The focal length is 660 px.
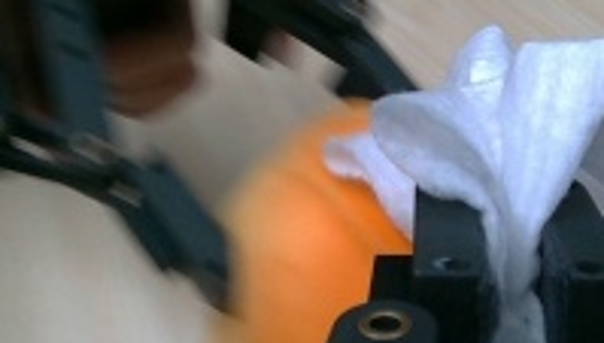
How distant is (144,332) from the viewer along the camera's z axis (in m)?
0.254

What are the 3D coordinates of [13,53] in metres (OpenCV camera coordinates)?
(-0.068, -0.029, 0.176)

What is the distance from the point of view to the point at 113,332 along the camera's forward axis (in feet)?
0.842

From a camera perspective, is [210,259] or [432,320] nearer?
[432,320]

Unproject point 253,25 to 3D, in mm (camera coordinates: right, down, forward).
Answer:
(-13, -43, 203)

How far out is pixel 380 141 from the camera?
10.1 cm

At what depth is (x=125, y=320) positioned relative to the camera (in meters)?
0.259

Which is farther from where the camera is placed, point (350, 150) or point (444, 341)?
point (350, 150)

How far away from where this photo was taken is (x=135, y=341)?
0.252 m

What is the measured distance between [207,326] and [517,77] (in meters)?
0.185

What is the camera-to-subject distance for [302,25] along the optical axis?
180 millimetres

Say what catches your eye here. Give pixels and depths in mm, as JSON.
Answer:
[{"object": "bunched wipe", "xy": [544, 132], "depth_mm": 88}, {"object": "orange toy", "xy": [302, 247], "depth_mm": 111}]

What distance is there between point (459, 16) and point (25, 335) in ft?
0.832

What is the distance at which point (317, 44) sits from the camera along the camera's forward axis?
0.593ft

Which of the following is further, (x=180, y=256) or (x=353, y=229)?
(x=180, y=256)

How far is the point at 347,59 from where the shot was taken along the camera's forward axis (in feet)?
0.578

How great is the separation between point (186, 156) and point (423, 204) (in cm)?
23.6
